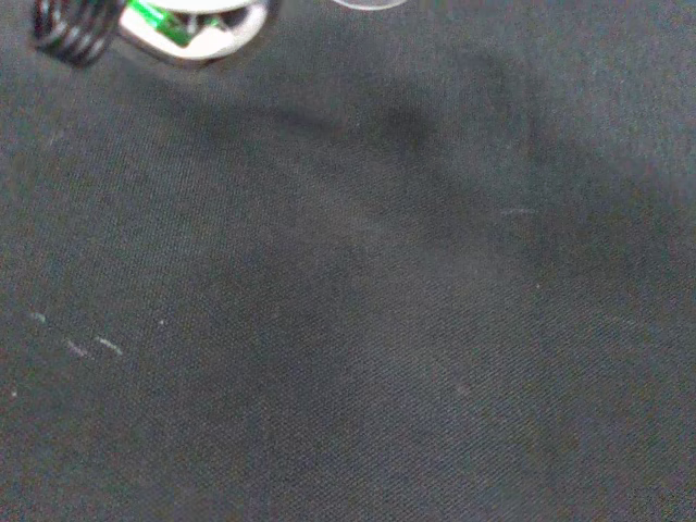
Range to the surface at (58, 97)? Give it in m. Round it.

Close to 0.16 metres.

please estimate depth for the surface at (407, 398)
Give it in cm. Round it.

Close to 15 centimetres.

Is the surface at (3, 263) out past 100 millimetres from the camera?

yes

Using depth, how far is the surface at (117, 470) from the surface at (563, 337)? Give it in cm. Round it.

Around 10 centimetres, point to point.

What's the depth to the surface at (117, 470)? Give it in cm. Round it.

Estimated at 13 centimetres.

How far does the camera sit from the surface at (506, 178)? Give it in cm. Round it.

18 centimetres, roughly.

